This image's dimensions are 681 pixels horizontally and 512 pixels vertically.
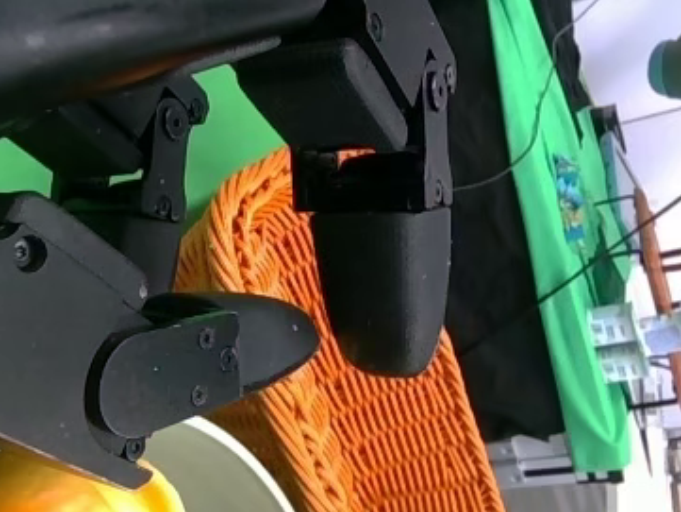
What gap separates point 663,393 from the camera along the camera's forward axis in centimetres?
112.7

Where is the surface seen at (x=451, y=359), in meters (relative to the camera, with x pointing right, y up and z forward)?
(0.066, -0.061, 0.442)

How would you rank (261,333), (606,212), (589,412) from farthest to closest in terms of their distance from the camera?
(606,212), (589,412), (261,333)

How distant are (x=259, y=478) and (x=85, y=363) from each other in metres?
0.158

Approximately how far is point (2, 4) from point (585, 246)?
105.9 cm

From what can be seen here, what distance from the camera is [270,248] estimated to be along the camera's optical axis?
0.423m

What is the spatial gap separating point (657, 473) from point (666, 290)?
64.3 cm

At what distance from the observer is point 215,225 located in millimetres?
257

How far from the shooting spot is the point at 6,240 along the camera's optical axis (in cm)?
8.3

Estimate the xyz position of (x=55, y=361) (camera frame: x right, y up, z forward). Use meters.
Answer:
(-0.034, -0.013, 0.090)

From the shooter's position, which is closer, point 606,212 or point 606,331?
point 606,331

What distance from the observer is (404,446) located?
17.69 inches

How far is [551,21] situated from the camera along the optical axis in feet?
3.583

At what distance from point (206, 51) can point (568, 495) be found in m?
1.164

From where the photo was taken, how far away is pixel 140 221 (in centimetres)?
13.3

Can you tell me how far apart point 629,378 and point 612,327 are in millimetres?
73

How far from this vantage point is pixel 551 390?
3.213ft

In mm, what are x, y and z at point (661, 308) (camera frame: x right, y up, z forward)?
(451, -74, 1038)

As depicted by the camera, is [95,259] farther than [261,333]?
No

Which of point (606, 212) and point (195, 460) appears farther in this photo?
point (606, 212)

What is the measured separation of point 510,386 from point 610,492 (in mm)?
238

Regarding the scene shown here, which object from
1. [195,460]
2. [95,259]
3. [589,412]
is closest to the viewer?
[95,259]

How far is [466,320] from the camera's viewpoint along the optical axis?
98.0 centimetres
